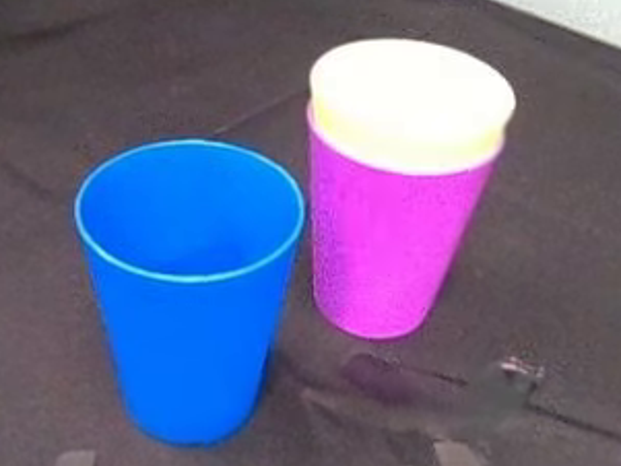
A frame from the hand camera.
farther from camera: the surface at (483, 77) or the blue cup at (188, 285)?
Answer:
the surface at (483, 77)
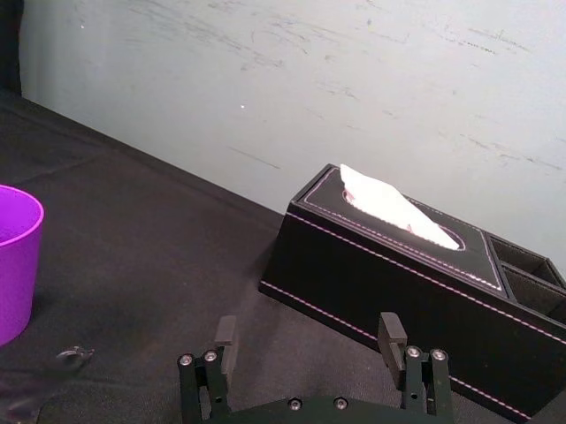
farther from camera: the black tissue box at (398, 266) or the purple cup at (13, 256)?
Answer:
the black tissue box
